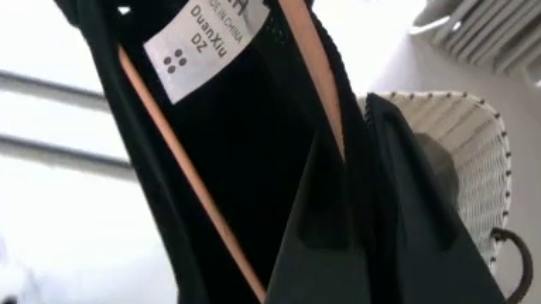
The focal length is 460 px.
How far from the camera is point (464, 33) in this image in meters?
1.129

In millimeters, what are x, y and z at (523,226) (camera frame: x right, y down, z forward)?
(655, 195, 1131)

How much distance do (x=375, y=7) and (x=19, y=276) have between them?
3.433ft

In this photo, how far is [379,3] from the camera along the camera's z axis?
122.0 cm

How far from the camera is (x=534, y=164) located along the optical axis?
1169mm

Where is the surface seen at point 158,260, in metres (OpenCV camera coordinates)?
(-0.235, 0.232, 1.034)

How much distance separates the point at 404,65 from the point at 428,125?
0.405 metres

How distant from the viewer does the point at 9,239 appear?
101.2 centimetres

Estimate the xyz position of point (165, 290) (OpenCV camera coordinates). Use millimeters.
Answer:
(-216, 291, 1020)

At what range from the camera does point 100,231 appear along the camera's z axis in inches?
40.64

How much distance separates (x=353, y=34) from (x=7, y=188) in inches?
34.74

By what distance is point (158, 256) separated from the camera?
1036 mm

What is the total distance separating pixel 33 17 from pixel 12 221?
469 mm

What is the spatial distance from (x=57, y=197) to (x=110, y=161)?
129 mm

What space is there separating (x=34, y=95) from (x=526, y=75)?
1251mm

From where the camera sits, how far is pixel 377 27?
1.205 metres

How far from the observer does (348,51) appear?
1.184 metres

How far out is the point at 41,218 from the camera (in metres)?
1.026
